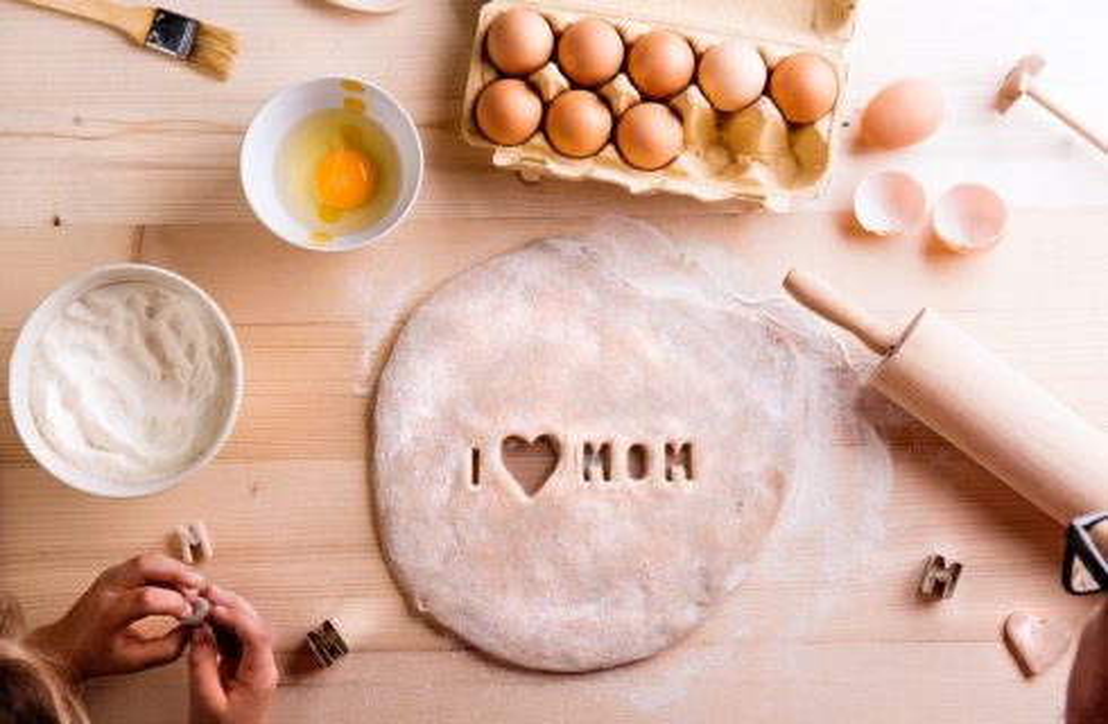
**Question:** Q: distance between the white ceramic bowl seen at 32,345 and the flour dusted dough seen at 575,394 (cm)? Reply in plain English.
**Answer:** The estimated distance from the flour dusted dough seen at 575,394 to the white ceramic bowl seen at 32,345 is 33.4 centimeters.

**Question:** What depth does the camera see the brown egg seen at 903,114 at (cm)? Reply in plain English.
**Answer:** The brown egg seen at 903,114 lies at roughly 103.1 centimeters from the camera.

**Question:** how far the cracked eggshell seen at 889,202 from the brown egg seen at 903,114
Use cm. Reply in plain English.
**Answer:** The Euclidean distance from the cracked eggshell seen at 889,202 to the brown egg seen at 903,114 measures 5.8 centimeters.

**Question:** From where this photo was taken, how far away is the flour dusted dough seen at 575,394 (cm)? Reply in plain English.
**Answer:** Relative to the camera, the flour dusted dough seen at 575,394 sits at a depth of 103.4 centimeters.

